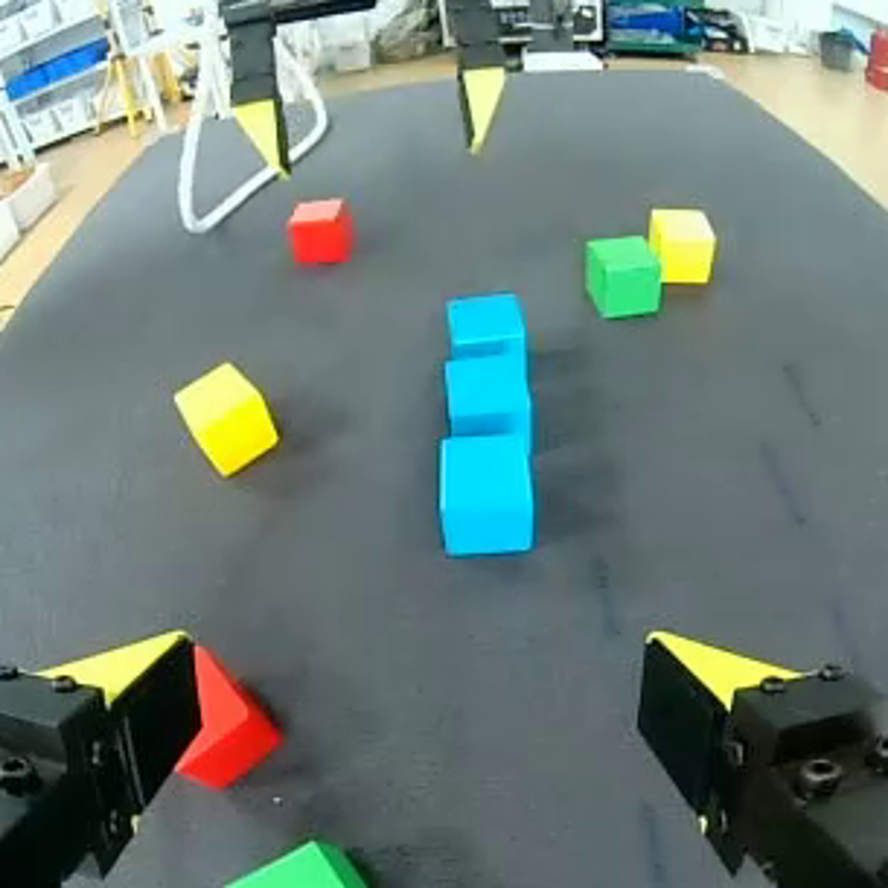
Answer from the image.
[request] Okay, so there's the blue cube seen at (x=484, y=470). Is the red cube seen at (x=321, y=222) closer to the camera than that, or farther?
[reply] farther
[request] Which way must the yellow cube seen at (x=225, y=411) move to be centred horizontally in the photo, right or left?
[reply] right
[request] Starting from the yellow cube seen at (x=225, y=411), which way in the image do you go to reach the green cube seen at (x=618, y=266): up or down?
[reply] up
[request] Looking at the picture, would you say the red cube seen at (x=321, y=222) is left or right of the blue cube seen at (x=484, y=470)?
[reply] left
